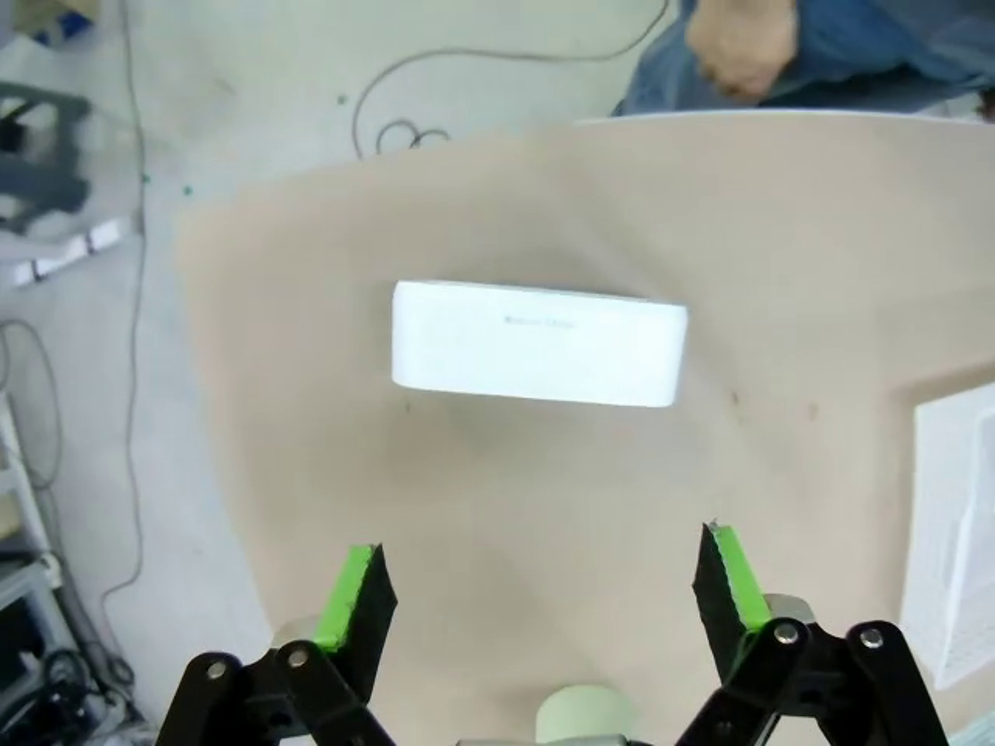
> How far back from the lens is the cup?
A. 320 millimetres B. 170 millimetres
A.
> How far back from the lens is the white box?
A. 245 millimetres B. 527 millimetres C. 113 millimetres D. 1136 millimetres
A.
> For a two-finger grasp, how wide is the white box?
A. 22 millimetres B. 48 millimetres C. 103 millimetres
B.
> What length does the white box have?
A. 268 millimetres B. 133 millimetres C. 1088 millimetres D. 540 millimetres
B.
